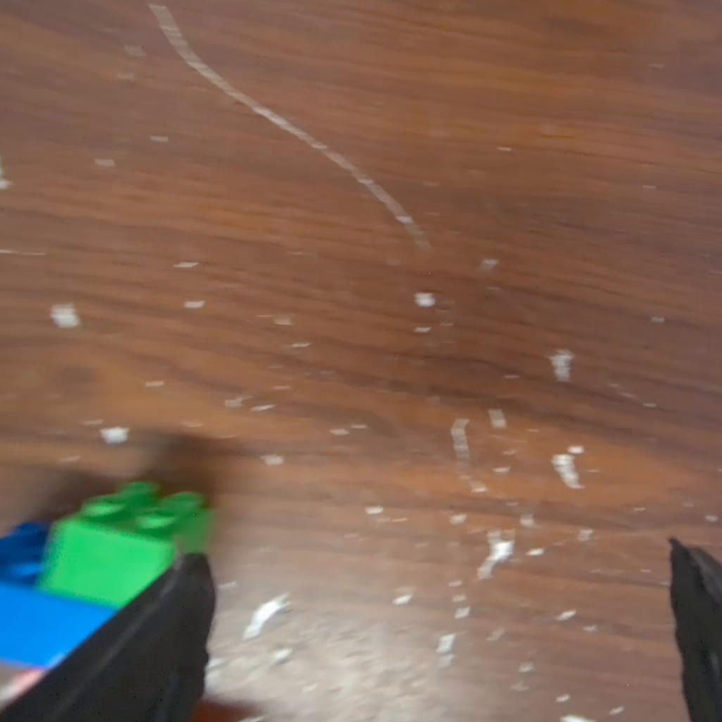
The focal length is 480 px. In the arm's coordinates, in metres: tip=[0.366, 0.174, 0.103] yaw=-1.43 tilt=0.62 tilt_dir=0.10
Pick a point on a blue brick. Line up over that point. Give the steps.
Blue brick: pixel (1, 608)
Where the gripper would land: (423, 496)
Error right in the image ≈ -0.123 m
Error up in the image ≈ -0.023 m
Image right, in the arm's axes = (cos(yaw), sin(yaw)) = (cos(-1.43), sin(-1.43)) = (0.140, -0.990)
Image up, in the arm's axes = (-sin(yaw), cos(yaw)) = (0.990, 0.140)
Move = error right × image right + error up × image up = -0.123 × (0.140, -0.990) + (-0.023) × (0.990, 0.140) = (-0.040, 0.119) m
Target = tip + move = (0.366, 0.174) + (-0.040, 0.119) = (0.326, 0.293) m
Length of the move = √((-0.040)² + 0.119²) = 0.126 m
Already lined up (within 0.02 m)? 0.126 ≥ 0.02, so no
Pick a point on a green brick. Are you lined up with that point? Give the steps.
Green brick: pixel (117, 549)
Where the gripper would land: (423, 496)
Error right in the image ≈ -0.091 m
Error up in the image ≈ -0.008 m
Image right, in the arm's axes = (cos(yaw), sin(yaw)) = (cos(-1.43), sin(-1.43)) = (0.140, -0.990)
Image up, in the arm's axes = (-sin(yaw), cos(yaw)) = (0.990, 0.140)
Move = error right × image right + error up × image up = -0.091 × (0.140, -0.990) + (-0.008) × (0.990, 0.140) = (-0.021, 0.089) m
Target = tip + move = (0.366, 0.174) + (-0.021, 0.089) = (0.345, 0.263) m
Length of the move = √((-0.021)² + 0.089²) = 0.091 m
Lined up (within 0.02 m)? 0.091 ≥ 0.02, so no
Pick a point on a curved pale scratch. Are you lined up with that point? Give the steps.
Curved pale scratch: pixel (286, 127)
Where the gripper would land: (423, 496)
Error right in the image ≈ -0.055 m
Error up in the image ≈ 0.132 m
Image right, in the arm's axes = (cos(yaw), sin(yaw)) = (cos(-1.43), sin(-1.43)) = (0.140, -0.990)
Image up, in the arm's axes = (-sin(yaw), cos(yaw)) = (0.990, 0.140)
Move = error right × image right + error up × image up = -0.055 × (0.140, -0.990) + 0.132 × (0.990, 0.140) = (0.123, 0.073) m
Target = tip + move = (0.366, 0.174) + (0.123, 0.073) = (0.489, 0.247) m
Length of the move = √(0.123² + 0.073²) = 0.143 m
Lined up (within 0.02 m)? 0.143 ≥ 0.02, so no
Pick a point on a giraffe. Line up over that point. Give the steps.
Giraffe: pixel (49, 583)
Where the gripper would land: (423, 496)
Error right in the image ≈ -0.110 m
Error up in the image ≈ -0.017 m
Image right, in the arm's axes = (cos(yaw), sin(yaw)) = (cos(-1.43), sin(-1.43)) = (0.140, -0.990)
Image up, in the arm's axes = (-sin(yaw), cos(yaw)) = (0.990, 0.140)
Move = error right × image right + error up × image up = -0.110 × (0.140, -0.990) + (-0.017) × (0.990, 0.140) = (-0.032, 0.107) m
Target = tip + move = (0.366, 0.174) + (-0.032, 0.107) = (0.334, 0.281) m
Length of the move = √((-0.032)² + 0.107²) = 0.112 m
Already lined up (within 0.02 m)? 0.112 ≥ 0.02, so no
